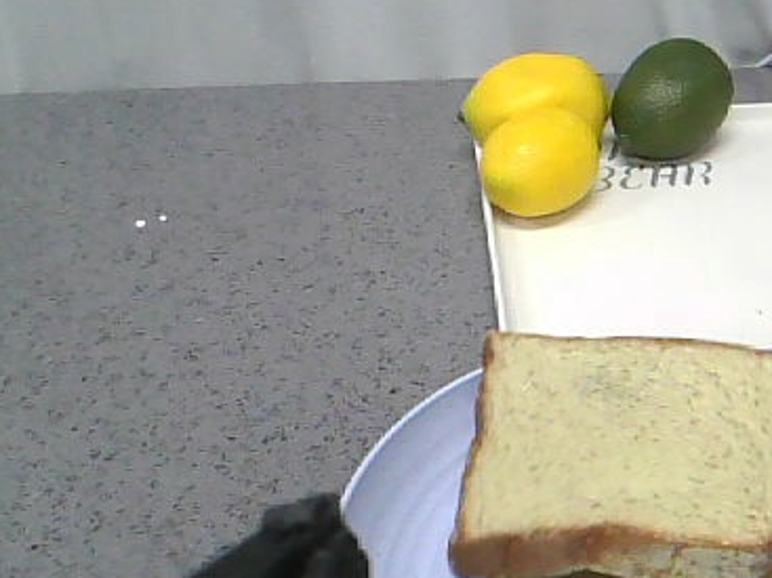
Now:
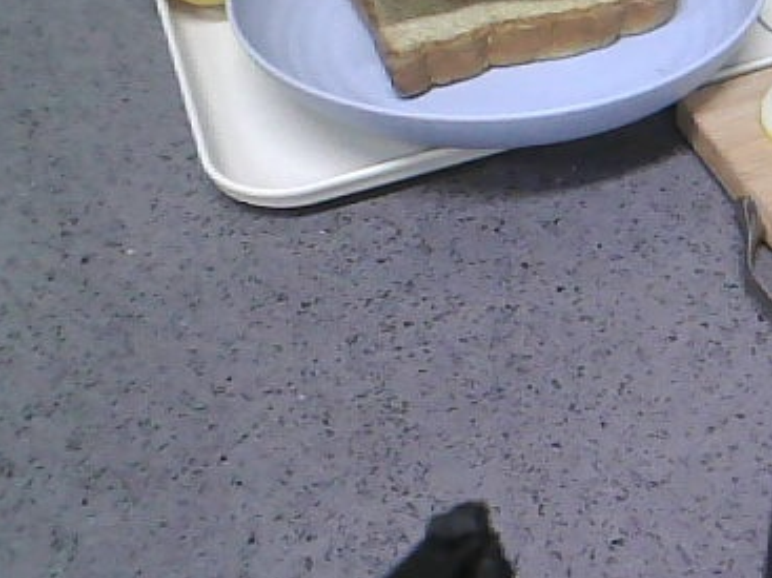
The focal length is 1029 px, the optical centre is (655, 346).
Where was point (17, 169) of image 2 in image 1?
[352, 313]
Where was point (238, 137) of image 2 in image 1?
[527, 317]
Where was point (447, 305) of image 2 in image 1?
hidden
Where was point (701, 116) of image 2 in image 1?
out of view
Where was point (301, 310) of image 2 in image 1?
hidden
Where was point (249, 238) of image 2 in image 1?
hidden
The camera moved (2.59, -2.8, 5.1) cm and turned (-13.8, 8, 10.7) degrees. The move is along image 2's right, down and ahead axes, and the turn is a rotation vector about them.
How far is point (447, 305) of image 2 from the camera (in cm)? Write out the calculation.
Match in image 1: hidden, so can't triangulate
Depth by eye ≈ 36.9 cm
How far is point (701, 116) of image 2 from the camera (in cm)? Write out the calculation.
Match in image 1: out of view, so can't triangulate
Depth by eye ≈ 41.2 cm
